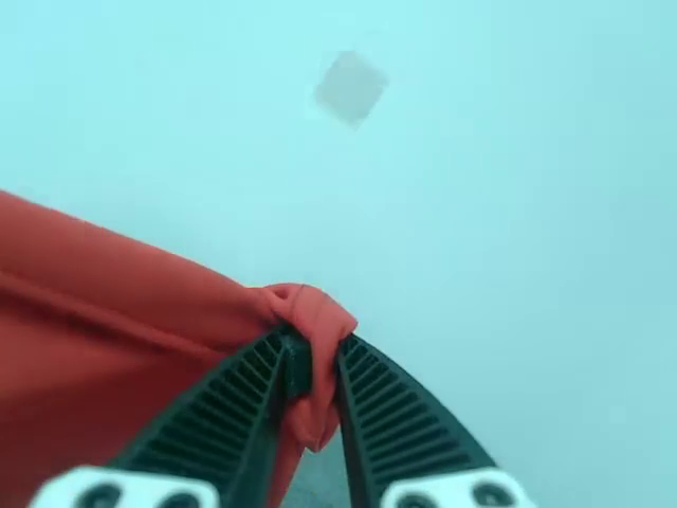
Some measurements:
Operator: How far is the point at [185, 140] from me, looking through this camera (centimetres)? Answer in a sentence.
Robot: The estimated depth of the point at [185, 140] from the camera is 47.9 centimetres.
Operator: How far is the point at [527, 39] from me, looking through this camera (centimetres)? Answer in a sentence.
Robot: The estimated depth of the point at [527, 39] from the camera is 47.5 centimetres.
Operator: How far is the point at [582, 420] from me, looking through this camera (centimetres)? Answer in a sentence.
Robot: The estimated depth of the point at [582, 420] from the camera is 53.3 centimetres.
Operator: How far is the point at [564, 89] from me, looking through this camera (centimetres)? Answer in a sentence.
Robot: The estimated depth of the point at [564, 89] from the camera is 48.2 centimetres.
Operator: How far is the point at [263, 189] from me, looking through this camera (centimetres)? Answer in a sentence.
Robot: The estimated depth of the point at [263, 189] from the camera is 48.7 centimetres.
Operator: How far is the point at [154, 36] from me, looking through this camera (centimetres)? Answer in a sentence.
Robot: The estimated depth of the point at [154, 36] from the camera is 46.6 centimetres.
